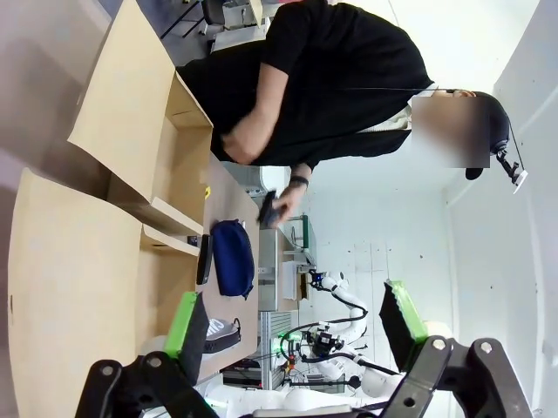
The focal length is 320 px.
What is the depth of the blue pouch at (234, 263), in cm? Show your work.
True span ≈ 22.0 cm
Endpoints: (226, 220), (240, 295)
Span in pixels = √((240 − 226)² + (295 − 220)²) = 76 px
Distance from the camera = focal length × true span / span in pixels = 320 × 22.0 / 76 = 92.6 cm
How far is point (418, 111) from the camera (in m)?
0.730
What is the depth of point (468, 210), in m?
2.683
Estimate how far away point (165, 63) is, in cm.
43.6
